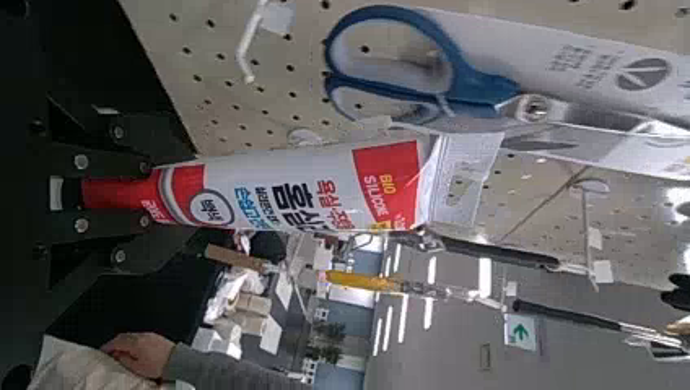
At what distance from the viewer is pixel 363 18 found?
13.7 centimetres

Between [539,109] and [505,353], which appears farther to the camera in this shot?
[505,353]

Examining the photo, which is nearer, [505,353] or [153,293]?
[153,293]

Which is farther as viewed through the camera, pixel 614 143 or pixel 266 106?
pixel 266 106

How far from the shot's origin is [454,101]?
0.162 metres

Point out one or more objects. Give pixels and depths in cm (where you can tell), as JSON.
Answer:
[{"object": "blue-handled scissors", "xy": [407, 65], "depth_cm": 15.6}, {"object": "tube", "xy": [285, 187]}]

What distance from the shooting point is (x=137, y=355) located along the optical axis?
0.659 m

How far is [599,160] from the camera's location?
0.626 ft

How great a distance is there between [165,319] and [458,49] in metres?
1.314

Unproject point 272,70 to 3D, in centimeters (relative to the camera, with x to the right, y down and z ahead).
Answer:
(-6.1, -10.5, 28.7)

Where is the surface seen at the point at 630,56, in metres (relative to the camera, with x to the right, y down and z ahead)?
(0.110, -0.056, 0.136)

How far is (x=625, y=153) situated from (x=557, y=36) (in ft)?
0.287

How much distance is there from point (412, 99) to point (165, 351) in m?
0.723

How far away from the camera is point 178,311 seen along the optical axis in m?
1.195

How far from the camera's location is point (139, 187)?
0.364 feet

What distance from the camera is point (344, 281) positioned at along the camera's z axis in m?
0.454

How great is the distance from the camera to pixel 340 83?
167mm

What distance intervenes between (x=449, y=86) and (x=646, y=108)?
0.284ft
